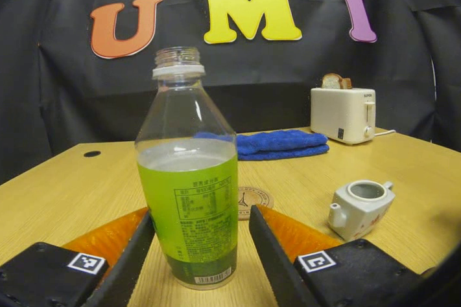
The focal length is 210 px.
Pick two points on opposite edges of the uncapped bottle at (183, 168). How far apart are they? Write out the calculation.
Real span ≈ 5.8 cm
Opposite edges: (139, 173), (237, 164)
Span in pixels = √((237 - 139)² + (173 - 164)²) = 98 px
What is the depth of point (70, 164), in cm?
45.2
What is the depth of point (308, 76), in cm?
59.7
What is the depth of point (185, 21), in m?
0.61
